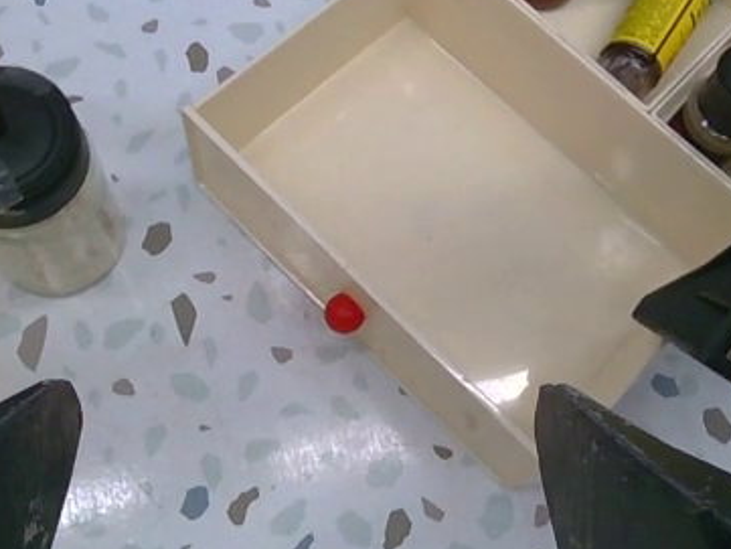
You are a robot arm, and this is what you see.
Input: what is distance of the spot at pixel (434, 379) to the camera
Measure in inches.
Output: The camera is 14.0 in from the spot at pixel (434, 379).
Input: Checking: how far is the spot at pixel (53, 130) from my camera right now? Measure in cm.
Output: Roughly 30.4 cm from the viewpoint.
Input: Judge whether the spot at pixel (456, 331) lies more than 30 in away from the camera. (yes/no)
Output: No.
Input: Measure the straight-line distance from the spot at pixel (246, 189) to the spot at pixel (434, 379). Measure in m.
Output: Looks like 0.123 m.
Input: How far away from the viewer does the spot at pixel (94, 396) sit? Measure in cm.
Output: Approximately 37.9 cm.
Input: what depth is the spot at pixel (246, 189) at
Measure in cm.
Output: It's roughly 36.7 cm from the lens.
